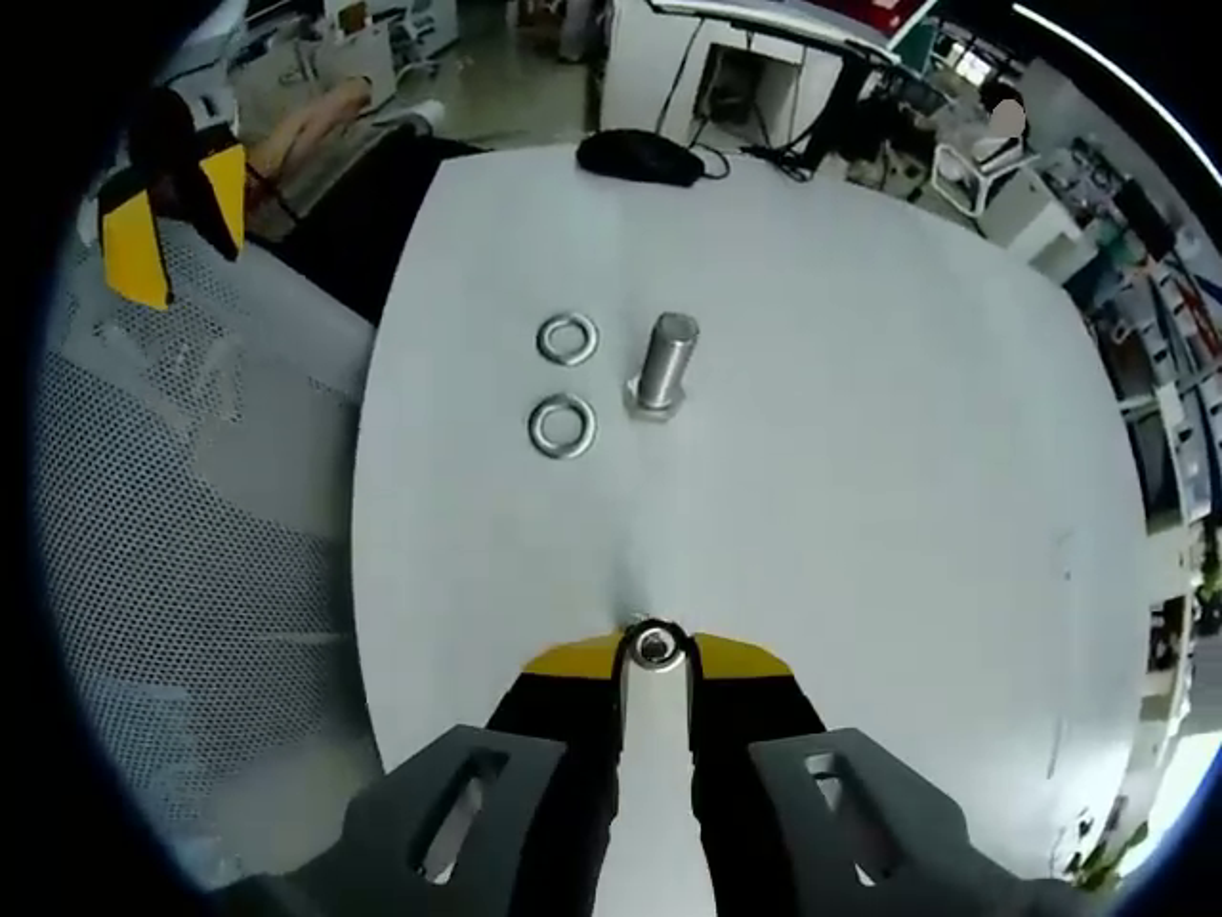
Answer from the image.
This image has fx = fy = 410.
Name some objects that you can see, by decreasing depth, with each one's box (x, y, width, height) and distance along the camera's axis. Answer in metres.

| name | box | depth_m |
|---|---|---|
| black computer mouse | [577, 128, 128, 59] | 0.266 |
| metal washer | [537, 311, 63, 56] | 0.225 |
| metal washer | [529, 394, 69, 66] | 0.212 |
| silver metal bolt | [626, 313, 73, 107] | 0.193 |

